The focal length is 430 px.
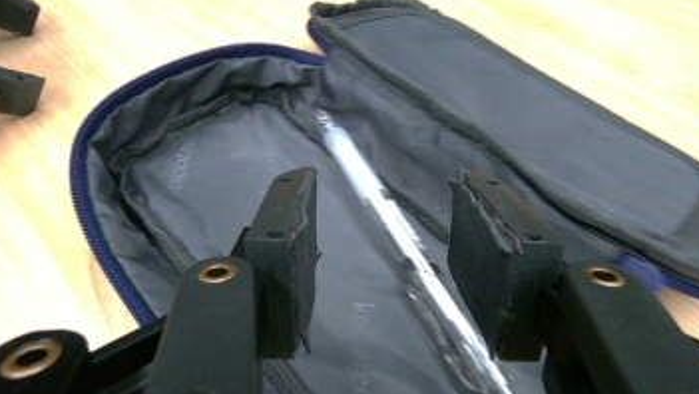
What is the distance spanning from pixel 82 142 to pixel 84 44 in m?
0.136

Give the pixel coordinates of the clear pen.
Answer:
(397, 231)

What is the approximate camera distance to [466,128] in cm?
17.7

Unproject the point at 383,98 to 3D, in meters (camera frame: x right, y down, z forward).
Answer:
(0.015, -0.045, 0.197)

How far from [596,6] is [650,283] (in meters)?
0.216

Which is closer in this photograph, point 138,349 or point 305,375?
point 138,349

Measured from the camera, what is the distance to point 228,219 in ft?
0.616

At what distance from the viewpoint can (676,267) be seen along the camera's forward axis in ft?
0.465

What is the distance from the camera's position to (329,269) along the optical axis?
0.177 meters

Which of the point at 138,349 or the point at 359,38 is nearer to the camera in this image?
the point at 138,349

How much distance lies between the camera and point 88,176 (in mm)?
164

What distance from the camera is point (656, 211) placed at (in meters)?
0.158

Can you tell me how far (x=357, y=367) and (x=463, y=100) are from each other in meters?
0.122

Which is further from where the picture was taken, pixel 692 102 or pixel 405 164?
pixel 692 102

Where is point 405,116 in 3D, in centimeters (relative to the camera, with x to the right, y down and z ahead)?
(2.5, -3.6, 19.2)

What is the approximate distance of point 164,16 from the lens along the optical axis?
27.8 cm

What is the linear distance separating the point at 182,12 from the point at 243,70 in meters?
0.108

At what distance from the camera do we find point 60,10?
0.924 feet
